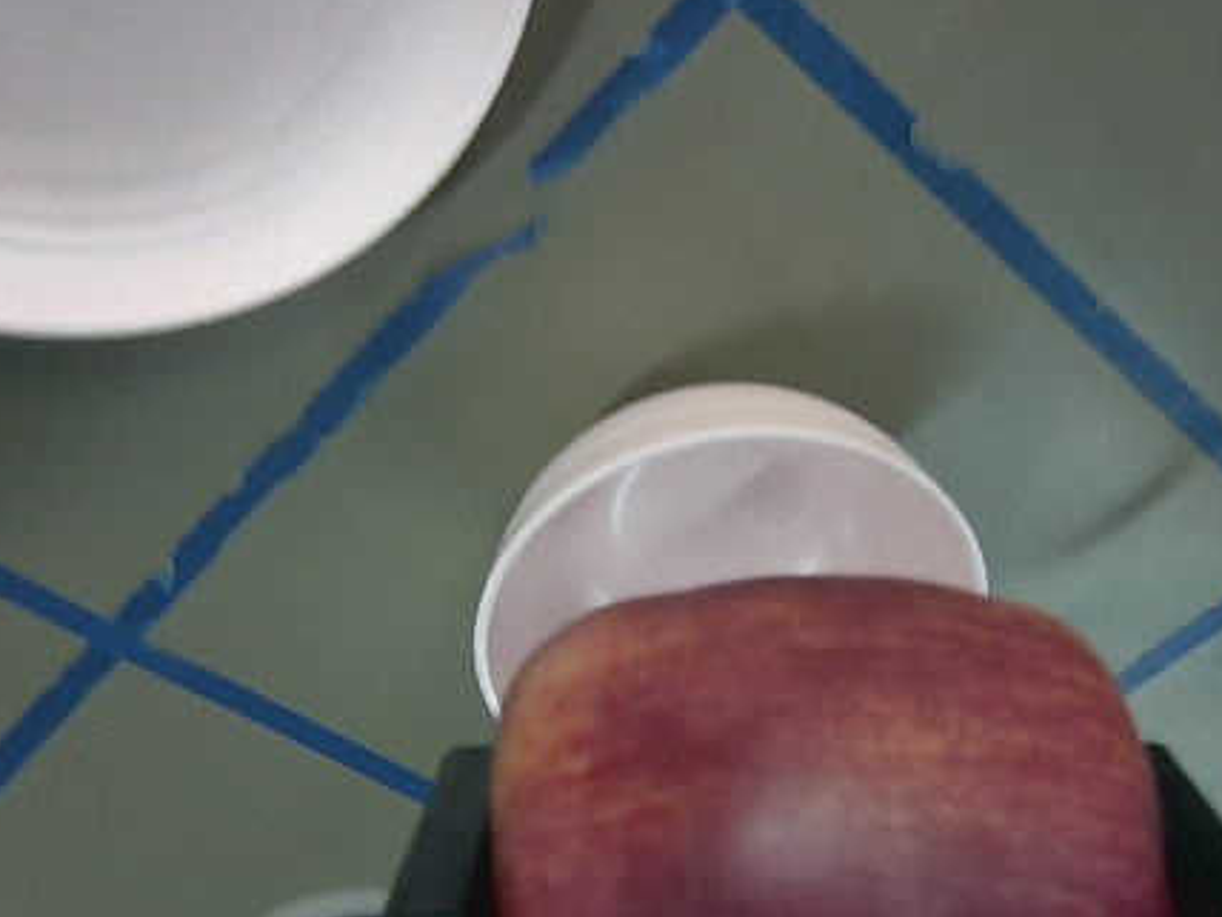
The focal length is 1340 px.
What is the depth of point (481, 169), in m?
0.29
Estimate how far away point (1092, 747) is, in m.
0.13
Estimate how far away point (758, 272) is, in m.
0.32
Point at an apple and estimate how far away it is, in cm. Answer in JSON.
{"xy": [835, 915], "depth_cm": 11.9}
